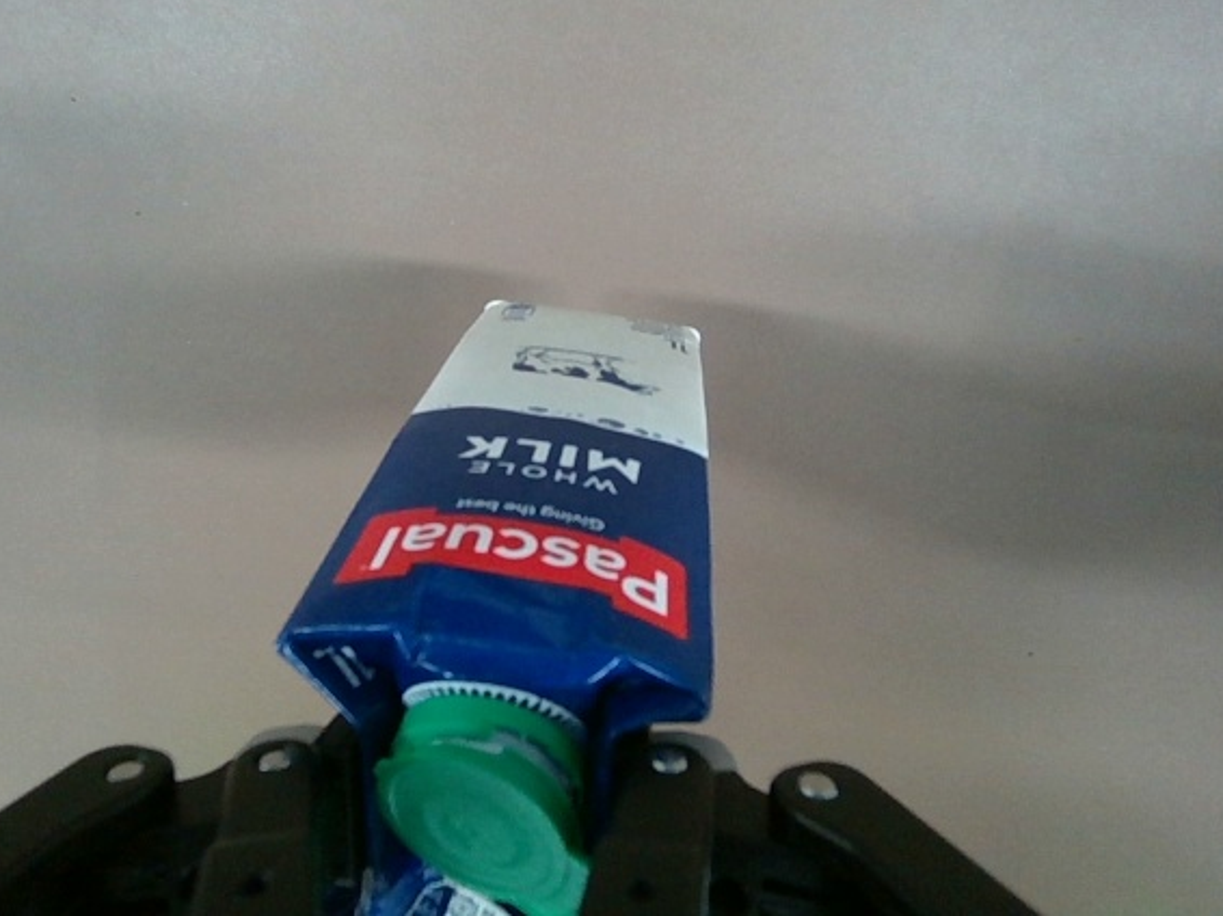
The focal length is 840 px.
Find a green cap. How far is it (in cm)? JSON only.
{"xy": [478, 785], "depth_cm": 11.5}
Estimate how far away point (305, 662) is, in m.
0.124
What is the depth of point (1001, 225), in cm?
40.5
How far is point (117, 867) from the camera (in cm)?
10.2
